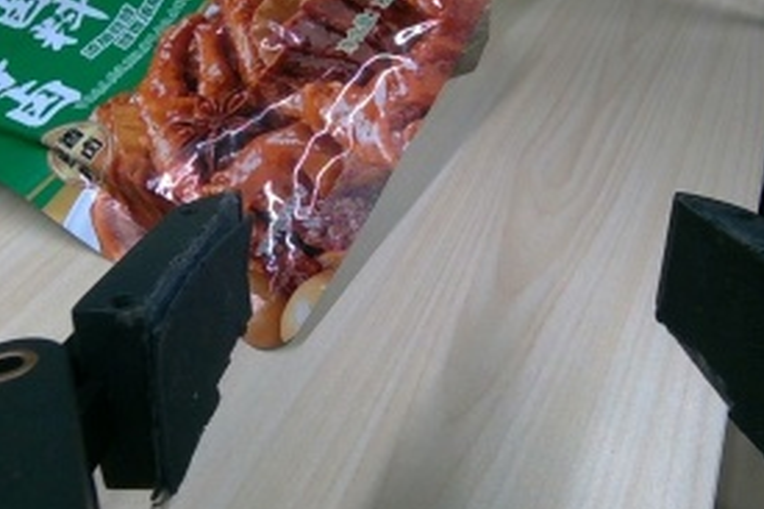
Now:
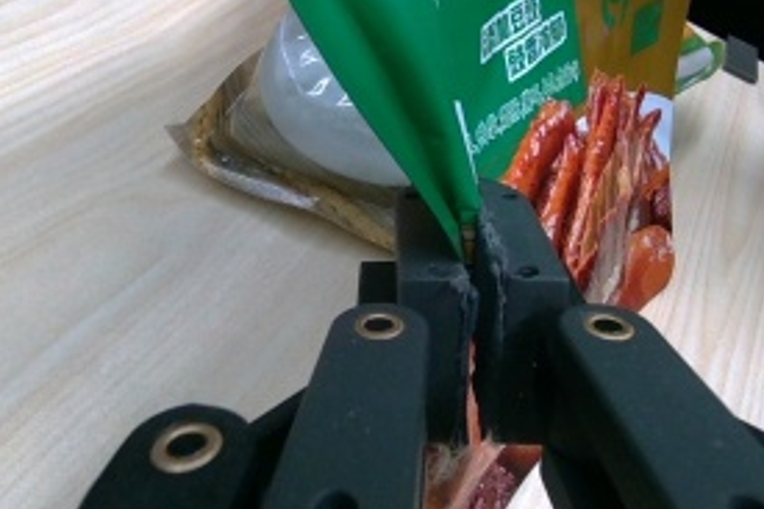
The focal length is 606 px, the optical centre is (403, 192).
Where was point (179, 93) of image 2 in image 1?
out of view
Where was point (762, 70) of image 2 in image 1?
out of view
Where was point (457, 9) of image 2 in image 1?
out of view
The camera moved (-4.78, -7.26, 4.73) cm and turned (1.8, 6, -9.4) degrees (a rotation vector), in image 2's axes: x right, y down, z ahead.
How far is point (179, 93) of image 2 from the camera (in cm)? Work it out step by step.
Match in image 1: out of view, so can't triangulate
Depth ≈ 22.1 cm
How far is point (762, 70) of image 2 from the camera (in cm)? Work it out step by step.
Match in image 1: out of view, so can't triangulate
Depth ≈ 36.8 cm
